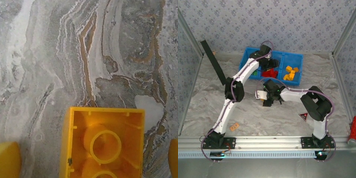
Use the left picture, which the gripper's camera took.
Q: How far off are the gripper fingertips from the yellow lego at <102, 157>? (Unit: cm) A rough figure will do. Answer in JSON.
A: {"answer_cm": 1}
